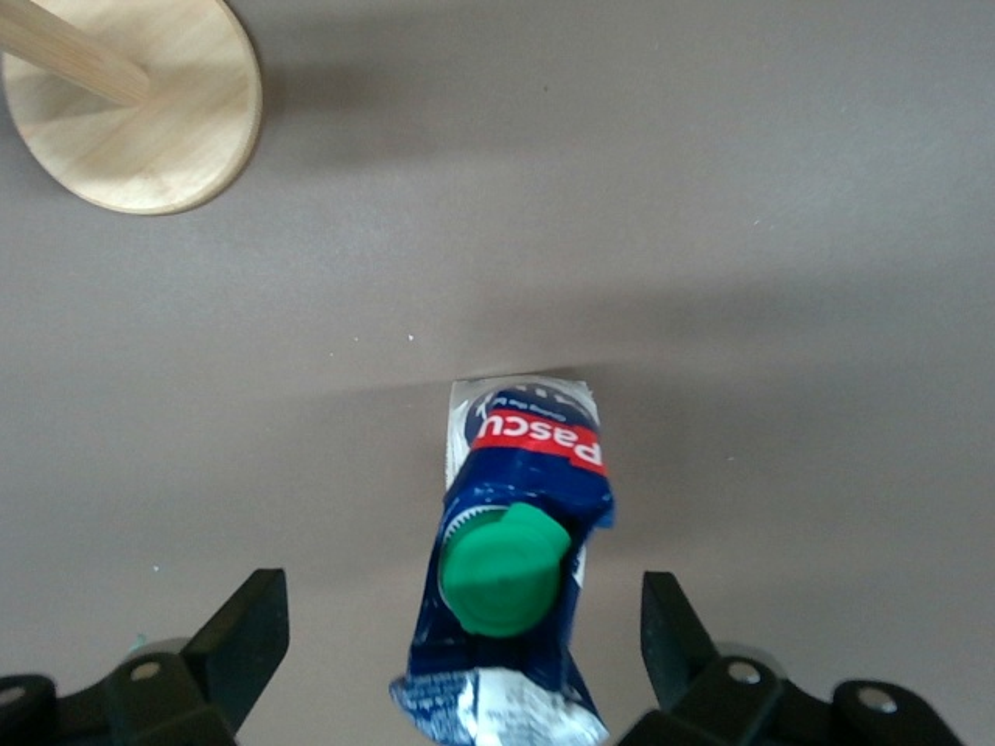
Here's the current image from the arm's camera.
[INFO] tool-frame move to the milk near (520, 468): 1.5 centimeters right, then 3.7 centimeters up, then 0.6 centimeters forward
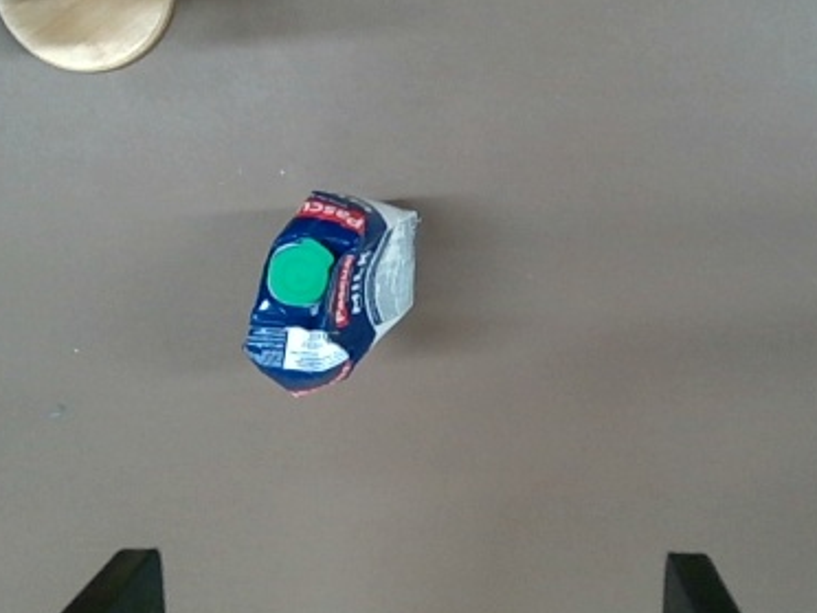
[INFO] tool-frame move to the milk near (326, 291): 6.3 centimeters left, then 3.3 centimeters up, then 27.9 centimeters forward
